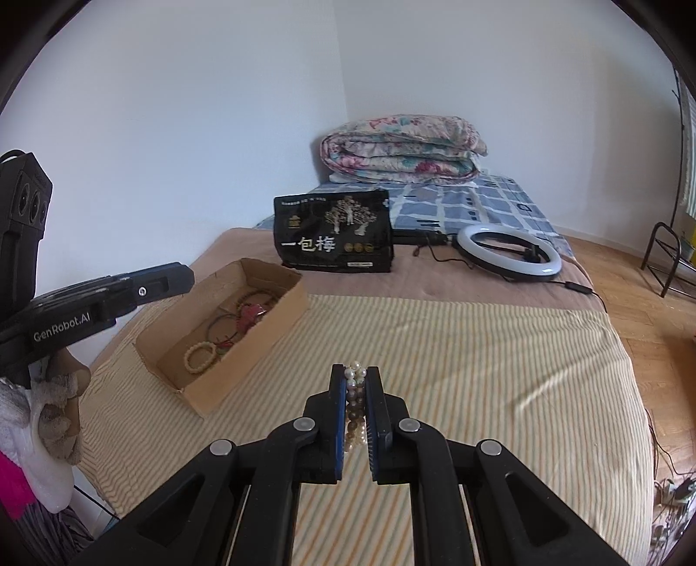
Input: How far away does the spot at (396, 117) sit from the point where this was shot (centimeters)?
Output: Approximately 97.0 centimeters.
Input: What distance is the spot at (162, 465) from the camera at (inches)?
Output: Approximately 8.9 inches.
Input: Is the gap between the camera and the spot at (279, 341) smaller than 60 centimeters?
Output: Yes.
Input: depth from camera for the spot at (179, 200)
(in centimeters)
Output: Approximately 56.3 centimeters.
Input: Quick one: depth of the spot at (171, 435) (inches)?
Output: Approximately 10.3 inches.
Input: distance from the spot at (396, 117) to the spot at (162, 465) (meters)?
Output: Approximately 1.337 meters.
